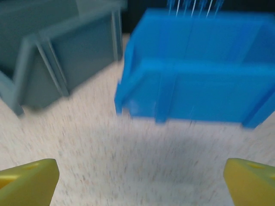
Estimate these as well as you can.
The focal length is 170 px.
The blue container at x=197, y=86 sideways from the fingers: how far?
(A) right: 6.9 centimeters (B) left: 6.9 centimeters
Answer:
A
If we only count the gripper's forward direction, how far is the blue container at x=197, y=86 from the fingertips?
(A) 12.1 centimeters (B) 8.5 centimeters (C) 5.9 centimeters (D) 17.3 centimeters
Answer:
A
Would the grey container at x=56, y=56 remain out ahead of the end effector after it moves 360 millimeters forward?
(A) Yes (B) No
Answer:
B
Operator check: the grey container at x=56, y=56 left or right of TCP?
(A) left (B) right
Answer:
A
